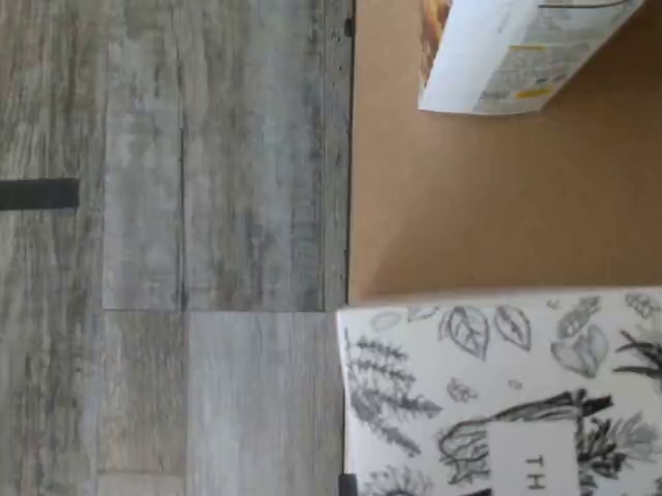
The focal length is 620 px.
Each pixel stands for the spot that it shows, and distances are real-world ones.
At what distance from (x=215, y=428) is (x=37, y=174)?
0.190m

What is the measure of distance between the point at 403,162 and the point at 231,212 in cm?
12.6

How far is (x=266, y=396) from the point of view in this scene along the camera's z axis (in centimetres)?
37.4

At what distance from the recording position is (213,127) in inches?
15.09

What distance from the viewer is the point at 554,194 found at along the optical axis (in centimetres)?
29.8

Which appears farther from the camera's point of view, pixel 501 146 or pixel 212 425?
pixel 212 425

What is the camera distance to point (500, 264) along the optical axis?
29.8 cm

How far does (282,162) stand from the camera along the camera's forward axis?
0.381 meters

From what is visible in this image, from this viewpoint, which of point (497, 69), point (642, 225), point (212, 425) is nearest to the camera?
point (497, 69)

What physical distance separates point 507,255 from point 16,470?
1.031 feet

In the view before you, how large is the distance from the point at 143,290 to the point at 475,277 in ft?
0.662

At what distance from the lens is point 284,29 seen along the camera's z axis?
38.5 cm

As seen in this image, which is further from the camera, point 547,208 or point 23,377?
point 23,377

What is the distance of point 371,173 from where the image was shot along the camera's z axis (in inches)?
11.94

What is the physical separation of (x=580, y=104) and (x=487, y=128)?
0.045 metres

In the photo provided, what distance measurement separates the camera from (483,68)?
0.774 ft

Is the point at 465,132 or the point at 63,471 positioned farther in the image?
the point at 63,471

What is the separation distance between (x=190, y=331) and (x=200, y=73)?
0.517 feet

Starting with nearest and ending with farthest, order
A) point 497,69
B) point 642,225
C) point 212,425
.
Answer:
point 497,69
point 642,225
point 212,425

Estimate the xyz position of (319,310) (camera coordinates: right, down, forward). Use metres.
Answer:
(-0.013, 0.031, 0.376)

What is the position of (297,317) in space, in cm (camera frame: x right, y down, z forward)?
(-2.6, 3.5, 37.6)

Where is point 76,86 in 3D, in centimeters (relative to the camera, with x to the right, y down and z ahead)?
(-16.3, -10.7, 38.8)

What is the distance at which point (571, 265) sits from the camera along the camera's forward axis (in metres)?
0.296
